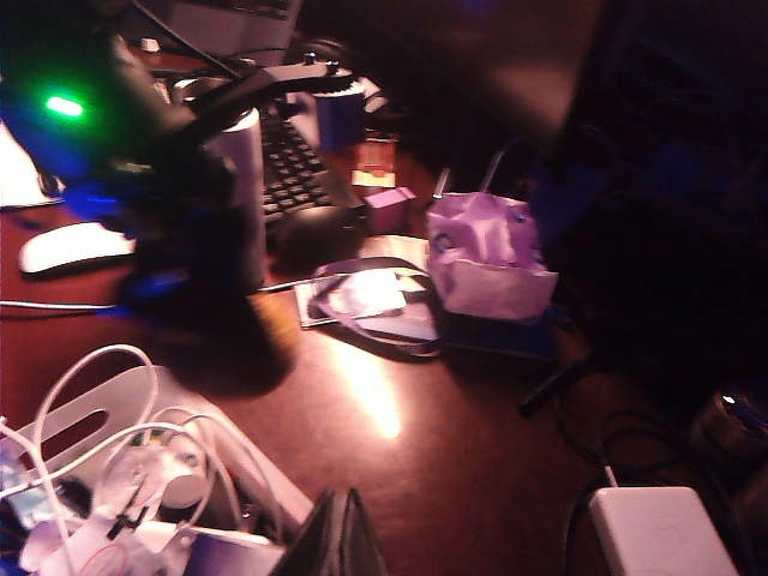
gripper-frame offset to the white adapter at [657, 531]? right: 193 mm, down: 267 mm and forward: 181 mm
